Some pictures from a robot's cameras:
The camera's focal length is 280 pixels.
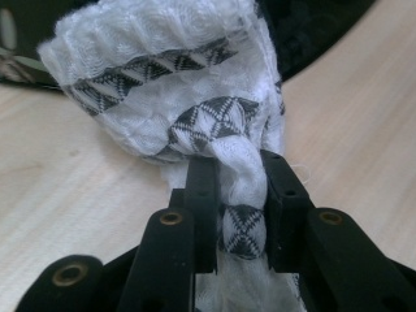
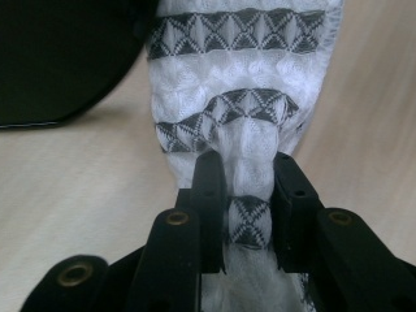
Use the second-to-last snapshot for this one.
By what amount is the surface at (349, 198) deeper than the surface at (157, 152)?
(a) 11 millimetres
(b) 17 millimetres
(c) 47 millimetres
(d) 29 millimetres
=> c
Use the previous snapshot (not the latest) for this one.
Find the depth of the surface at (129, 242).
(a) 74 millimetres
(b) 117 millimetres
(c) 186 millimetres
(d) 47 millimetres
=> b
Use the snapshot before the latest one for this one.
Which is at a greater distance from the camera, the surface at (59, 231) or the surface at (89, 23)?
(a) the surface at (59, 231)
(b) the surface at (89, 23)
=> a
